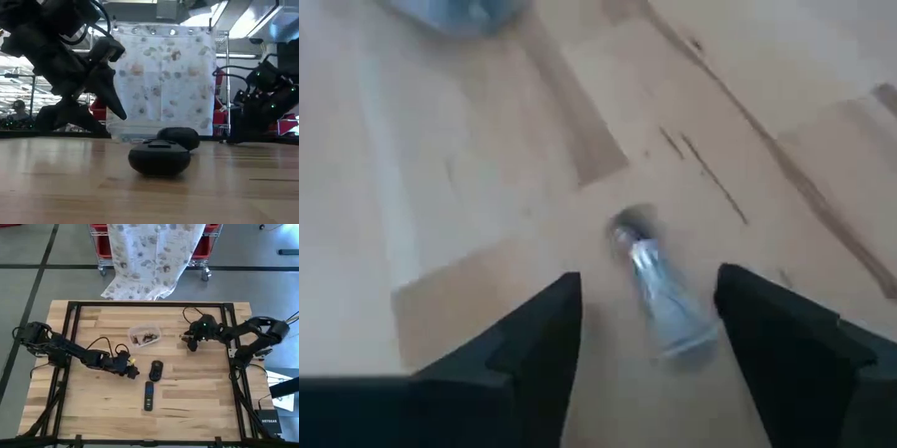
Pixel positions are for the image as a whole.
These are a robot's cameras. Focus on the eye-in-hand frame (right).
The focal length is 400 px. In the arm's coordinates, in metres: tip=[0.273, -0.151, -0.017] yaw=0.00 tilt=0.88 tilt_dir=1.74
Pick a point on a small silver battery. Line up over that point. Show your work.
Small silver battery: pixel (658, 299)
Going straight down, the gripper lands at: (655, 294)
Error right in the picture ≈ 0.001 m
Error up in the picture ≈ -0.002 m
Picture right, in the arm's axes = (cos(yaw), sin(yaw)) = (cos(0.00), sin(0.00)) = (1.000, 0.000)
Picture up, in the arm's axes = (-sin(yaw), cos(yaw)) = (0.000, 1.000)
Move = error right × picture right + error up × picture up = 0.001 × (1.000, 0.000) + (-0.002) × (0.000, 1.000) = (0.001, -0.002) m
Goal = tip + move = (0.273, -0.151) + (0.001, -0.002) = (0.274, -0.153) m
Distance to move = √(0.001² + (-0.002)²) = 0.002 m
Lined up before the move (within 0.02 m)? 0.002 < 0.02, so yes
